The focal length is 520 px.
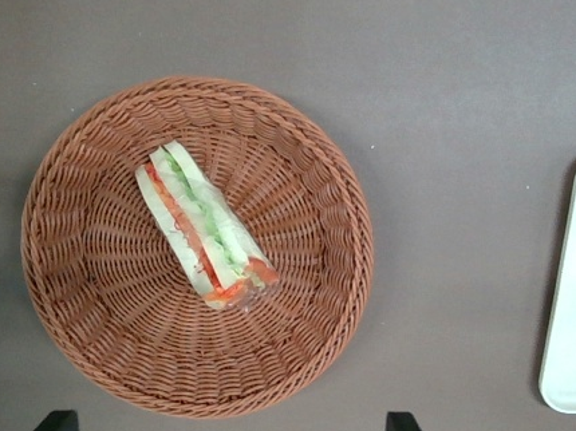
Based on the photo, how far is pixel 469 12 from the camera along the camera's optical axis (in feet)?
1.490

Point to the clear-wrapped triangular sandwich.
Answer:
[204, 229]

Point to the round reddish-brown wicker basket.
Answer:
(99, 327)

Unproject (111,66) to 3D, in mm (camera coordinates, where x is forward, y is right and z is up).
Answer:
(453, -152, 128)

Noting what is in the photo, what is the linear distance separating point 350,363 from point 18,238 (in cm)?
33.9

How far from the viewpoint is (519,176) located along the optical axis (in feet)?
1.573

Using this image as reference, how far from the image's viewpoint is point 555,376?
514mm

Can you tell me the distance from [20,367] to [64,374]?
44 mm

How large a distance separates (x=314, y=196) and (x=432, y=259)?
13.0cm

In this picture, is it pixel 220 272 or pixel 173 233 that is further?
pixel 173 233

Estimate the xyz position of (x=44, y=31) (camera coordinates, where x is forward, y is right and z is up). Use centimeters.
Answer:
(44.6, -20.7, 15.6)

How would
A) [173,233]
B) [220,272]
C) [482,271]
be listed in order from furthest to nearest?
[482,271]
[173,233]
[220,272]

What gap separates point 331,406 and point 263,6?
381 mm

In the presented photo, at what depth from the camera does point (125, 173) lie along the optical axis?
0.455 metres

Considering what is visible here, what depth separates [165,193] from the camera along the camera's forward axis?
409 millimetres

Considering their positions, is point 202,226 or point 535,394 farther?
point 535,394

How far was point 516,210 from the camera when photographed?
1.593 feet

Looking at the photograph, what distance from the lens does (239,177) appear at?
0.455 metres

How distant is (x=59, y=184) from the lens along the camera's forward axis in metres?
0.424
